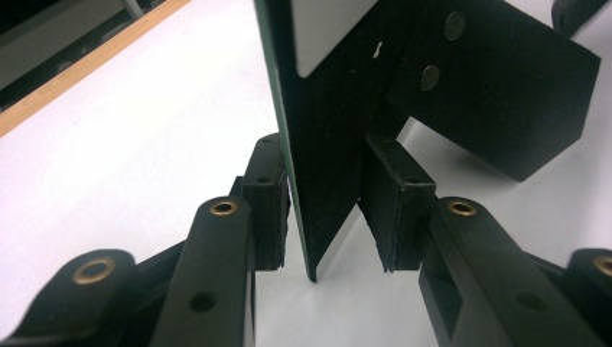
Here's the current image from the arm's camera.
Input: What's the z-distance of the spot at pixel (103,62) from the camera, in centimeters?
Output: about 36.9 centimeters
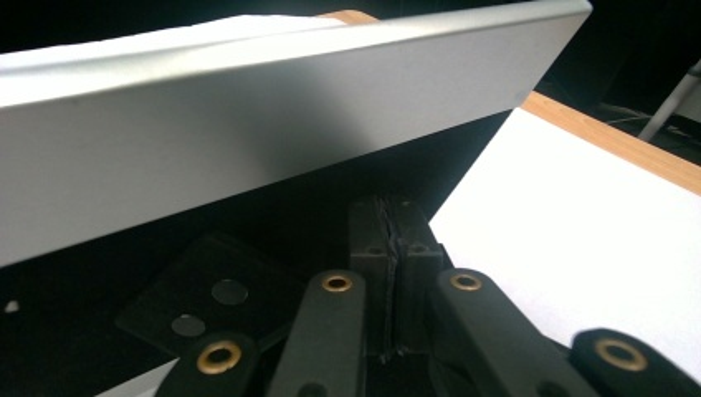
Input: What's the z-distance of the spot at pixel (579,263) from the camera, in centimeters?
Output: about 22.2 centimeters
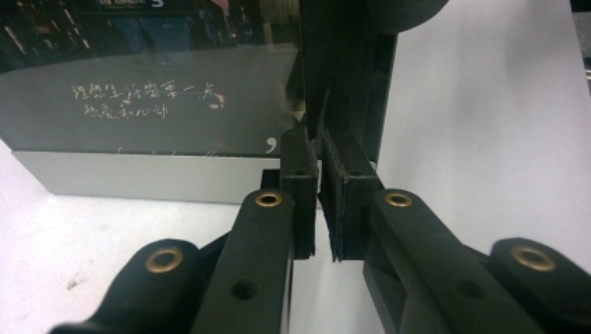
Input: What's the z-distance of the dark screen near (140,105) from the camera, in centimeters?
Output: about 10.3 centimeters
